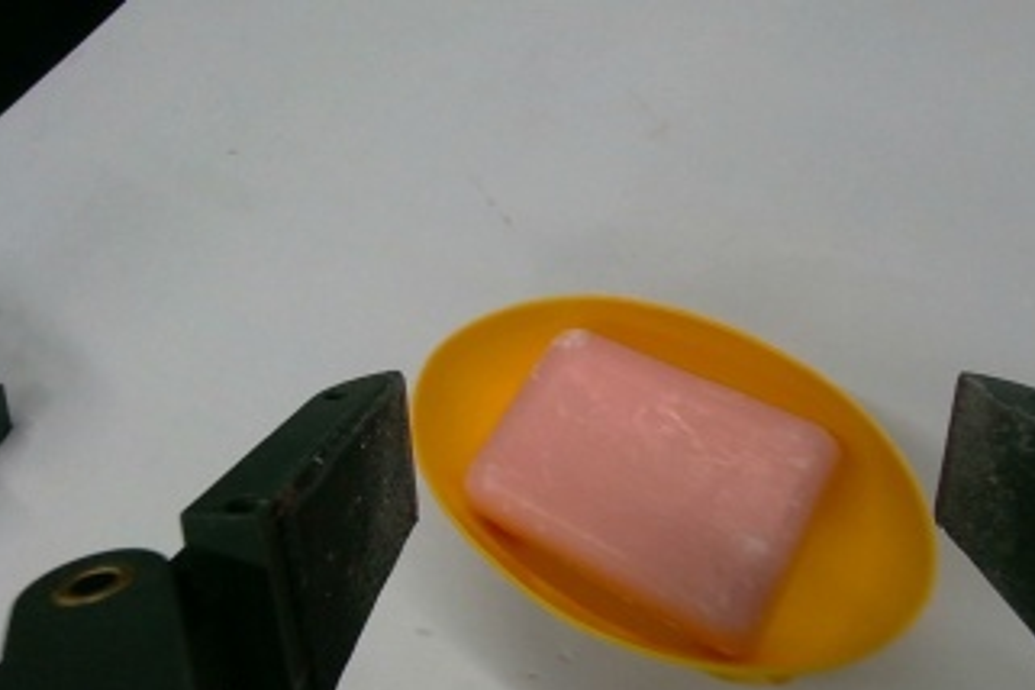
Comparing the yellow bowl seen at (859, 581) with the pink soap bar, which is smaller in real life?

pink soap bar

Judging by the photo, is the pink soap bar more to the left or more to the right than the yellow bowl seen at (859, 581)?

left

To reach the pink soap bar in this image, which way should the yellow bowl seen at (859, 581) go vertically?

up

